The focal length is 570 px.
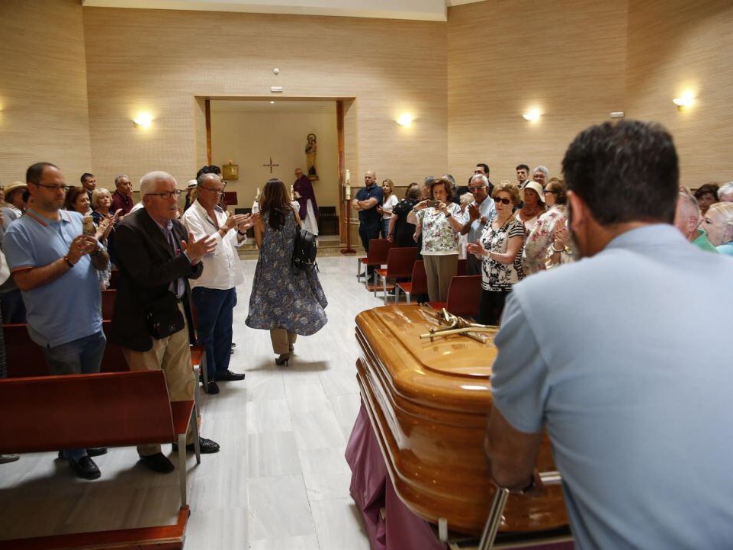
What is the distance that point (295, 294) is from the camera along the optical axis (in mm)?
4978

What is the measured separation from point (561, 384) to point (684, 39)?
433 inches

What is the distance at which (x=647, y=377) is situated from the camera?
91 cm

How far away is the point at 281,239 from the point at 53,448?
8.78ft

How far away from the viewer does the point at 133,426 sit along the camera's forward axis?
253 cm

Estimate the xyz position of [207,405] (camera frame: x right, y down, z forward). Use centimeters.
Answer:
(-117, 95, 418)

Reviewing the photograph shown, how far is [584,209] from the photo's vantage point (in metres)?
1.07

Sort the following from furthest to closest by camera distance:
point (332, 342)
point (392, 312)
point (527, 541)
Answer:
point (332, 342)
point (392, 312)
point (527, 541)

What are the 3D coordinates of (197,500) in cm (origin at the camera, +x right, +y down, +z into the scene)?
(-86, 114, 291)

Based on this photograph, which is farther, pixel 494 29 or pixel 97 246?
pixel 494 29

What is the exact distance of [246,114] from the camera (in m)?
16.7

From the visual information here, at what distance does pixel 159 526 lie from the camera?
8.55 ft

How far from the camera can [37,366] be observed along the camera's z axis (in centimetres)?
349

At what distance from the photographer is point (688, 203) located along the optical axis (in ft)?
8.41

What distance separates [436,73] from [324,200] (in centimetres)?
583

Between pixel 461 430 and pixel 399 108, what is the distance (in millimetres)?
11595

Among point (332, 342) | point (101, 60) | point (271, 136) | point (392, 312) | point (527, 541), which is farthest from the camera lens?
point (271, 136)

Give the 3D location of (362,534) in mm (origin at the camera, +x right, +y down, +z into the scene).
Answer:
(-18, 1187, 2619)

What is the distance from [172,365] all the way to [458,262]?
11.8 ft

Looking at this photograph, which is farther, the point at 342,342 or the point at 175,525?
the point at 342,342

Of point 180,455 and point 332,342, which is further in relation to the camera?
point 332,342

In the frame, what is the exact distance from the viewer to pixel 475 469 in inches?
58.7

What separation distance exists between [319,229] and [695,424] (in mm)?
15558
